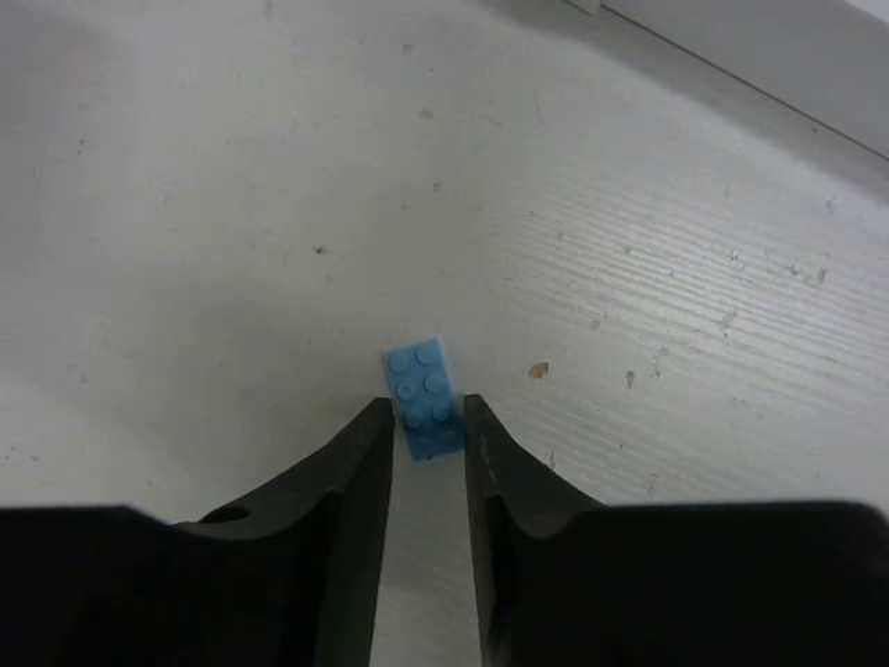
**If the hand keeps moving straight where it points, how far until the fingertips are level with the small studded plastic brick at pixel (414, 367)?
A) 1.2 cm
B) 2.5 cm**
A

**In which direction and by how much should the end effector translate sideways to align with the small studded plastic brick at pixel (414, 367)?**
left: 0.4 cm

